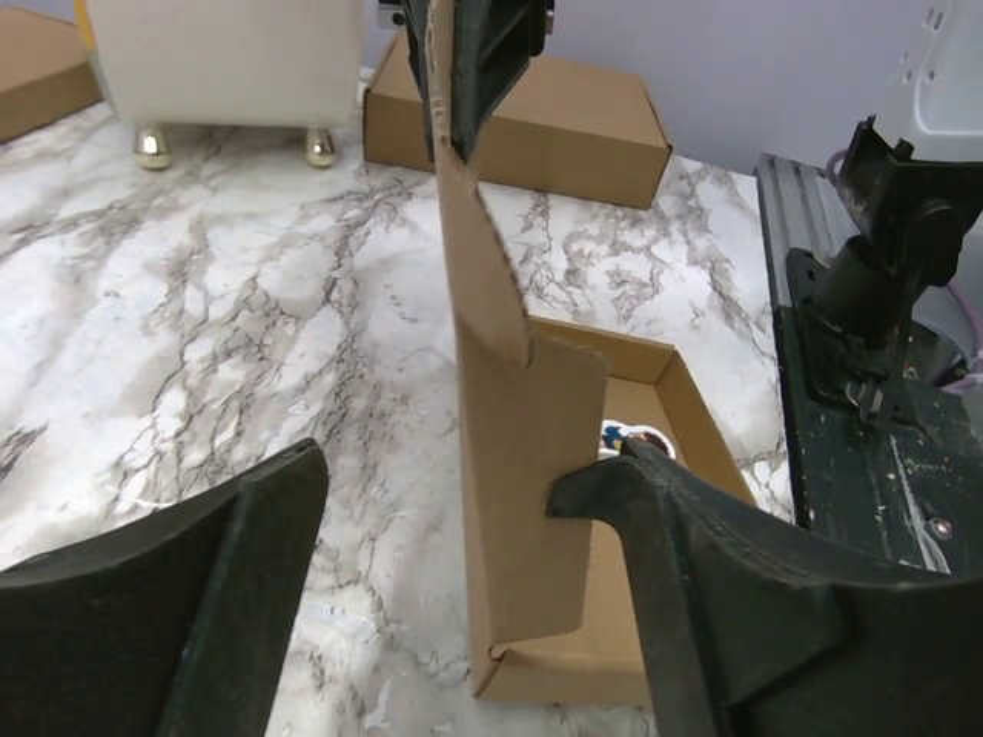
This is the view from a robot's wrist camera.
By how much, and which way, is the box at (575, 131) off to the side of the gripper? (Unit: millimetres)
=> 76 mm to the right.
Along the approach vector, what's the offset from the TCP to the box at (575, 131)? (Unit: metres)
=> Approximately 0.398 m.
